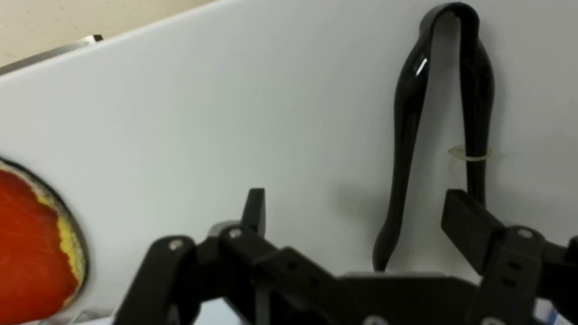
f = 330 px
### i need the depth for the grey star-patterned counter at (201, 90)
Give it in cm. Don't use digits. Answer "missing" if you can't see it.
missing

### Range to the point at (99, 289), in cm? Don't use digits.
twenty-four centimetres

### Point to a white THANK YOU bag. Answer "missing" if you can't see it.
missing

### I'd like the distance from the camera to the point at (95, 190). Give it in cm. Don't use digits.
twenty-one centimetres

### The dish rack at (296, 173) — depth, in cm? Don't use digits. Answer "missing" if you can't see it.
missing

